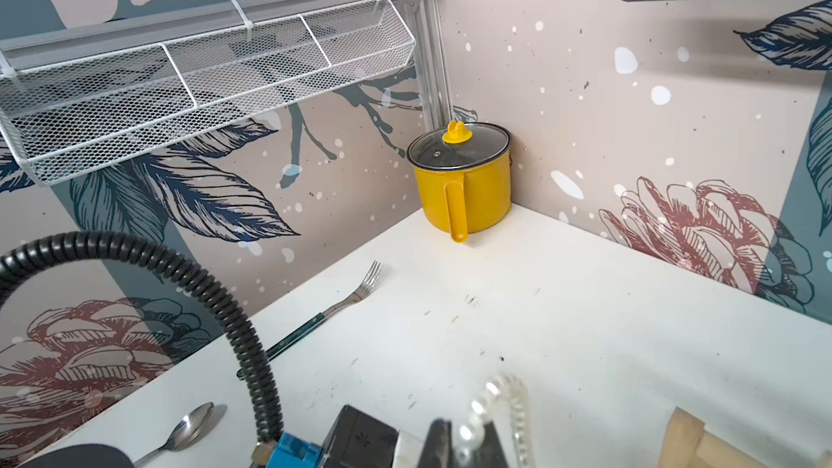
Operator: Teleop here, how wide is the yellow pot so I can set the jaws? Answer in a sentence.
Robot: The true width of the yellow pot is 149 millimetres.
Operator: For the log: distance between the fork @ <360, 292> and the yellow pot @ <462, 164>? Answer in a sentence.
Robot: From the fork @ <360, 292> to the yellow pot @ <462, 164> it is 229 millimetres.
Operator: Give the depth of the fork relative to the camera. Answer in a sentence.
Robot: The fork lies at roughly 576 millimetres from the camera.
